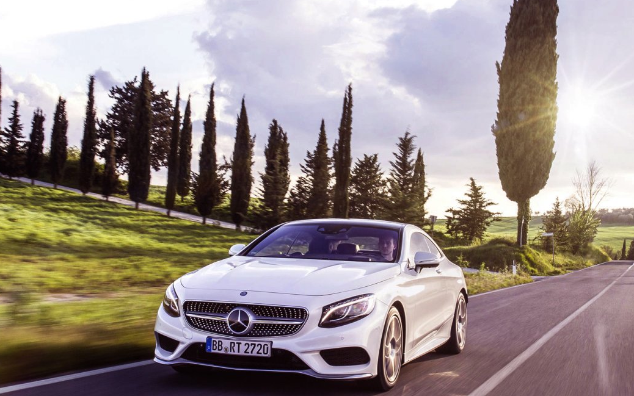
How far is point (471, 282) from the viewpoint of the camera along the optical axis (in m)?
22.4

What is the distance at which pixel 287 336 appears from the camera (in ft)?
17.3

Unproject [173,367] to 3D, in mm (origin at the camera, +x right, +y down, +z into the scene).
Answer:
(-1194, 1419, 5800)

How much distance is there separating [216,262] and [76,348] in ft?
5.68

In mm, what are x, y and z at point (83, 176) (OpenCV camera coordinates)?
(-20311, -1838, 61866)

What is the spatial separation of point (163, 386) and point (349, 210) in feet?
172

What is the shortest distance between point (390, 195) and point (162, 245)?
91.6ft

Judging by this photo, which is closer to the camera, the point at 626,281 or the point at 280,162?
the point at 626,281

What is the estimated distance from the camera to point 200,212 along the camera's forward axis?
5802 centimetres

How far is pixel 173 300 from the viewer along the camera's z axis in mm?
5783

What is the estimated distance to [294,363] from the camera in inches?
206

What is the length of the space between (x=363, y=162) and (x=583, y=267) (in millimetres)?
22140

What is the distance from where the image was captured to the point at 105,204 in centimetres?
5354

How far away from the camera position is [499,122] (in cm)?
4887

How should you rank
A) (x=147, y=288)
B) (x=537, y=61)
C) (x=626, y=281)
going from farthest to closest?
(x=537, y=61) > (x=626, y=281) > (x=147, y=288)

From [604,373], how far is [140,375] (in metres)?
4.76

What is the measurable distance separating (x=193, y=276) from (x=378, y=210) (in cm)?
5413

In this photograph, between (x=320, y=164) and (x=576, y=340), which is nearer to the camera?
(x=576, y=340)

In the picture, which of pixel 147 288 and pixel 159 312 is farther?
pixel 147 288

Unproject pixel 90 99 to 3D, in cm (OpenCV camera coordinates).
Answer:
(-2283, -992, 7222)

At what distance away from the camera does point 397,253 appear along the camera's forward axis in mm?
6965

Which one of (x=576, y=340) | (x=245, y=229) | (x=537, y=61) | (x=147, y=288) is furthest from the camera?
(x=245, y=229)

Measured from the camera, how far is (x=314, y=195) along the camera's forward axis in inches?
2304
